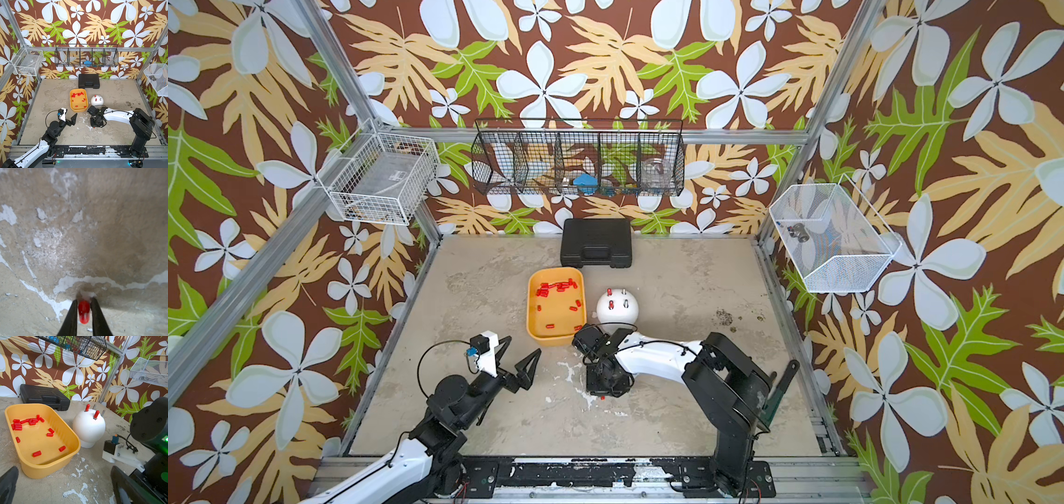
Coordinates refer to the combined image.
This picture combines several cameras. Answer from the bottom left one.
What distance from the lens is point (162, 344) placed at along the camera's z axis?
658 millimetres

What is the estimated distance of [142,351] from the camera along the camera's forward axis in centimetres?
73.3

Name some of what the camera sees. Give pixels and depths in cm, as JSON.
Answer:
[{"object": "yellow tray", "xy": [45, 471], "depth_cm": 18.5}, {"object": "spare sleeves", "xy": [17, 426], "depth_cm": 28.0}]

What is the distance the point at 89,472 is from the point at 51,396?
36.2 centimetres

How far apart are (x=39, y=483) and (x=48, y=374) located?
1.739 ft

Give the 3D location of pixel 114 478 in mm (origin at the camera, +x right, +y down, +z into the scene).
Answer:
(28, 51, 97)

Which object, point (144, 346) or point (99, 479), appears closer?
point (99, 479)

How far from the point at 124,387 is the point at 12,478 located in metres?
0.899

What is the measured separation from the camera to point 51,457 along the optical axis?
26.2 centimetres

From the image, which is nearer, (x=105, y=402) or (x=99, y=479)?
(x=99, y=479)

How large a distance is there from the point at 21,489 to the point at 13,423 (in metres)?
0.203

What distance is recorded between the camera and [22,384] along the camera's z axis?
45.8 centimetres

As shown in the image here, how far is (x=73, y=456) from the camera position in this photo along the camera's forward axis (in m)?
0.302

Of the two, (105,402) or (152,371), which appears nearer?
(152,371)

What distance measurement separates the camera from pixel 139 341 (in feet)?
2.420

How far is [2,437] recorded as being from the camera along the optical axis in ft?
0.791

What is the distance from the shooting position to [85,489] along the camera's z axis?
0.786 ft

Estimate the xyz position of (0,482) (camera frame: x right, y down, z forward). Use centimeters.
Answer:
(-6.3, 4.5, 6.1)
